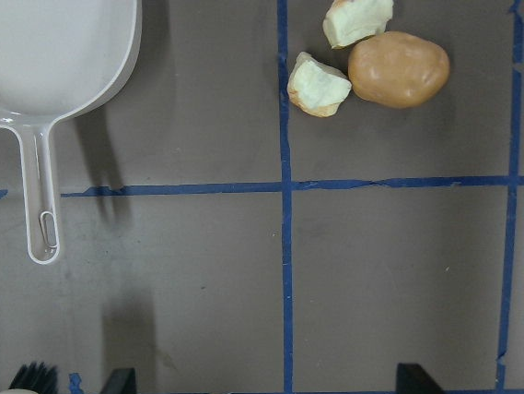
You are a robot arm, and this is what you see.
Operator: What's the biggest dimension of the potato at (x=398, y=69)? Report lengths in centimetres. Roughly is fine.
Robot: Approximately 9cm.
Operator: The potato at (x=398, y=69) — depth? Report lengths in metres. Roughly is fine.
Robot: 0.40m.
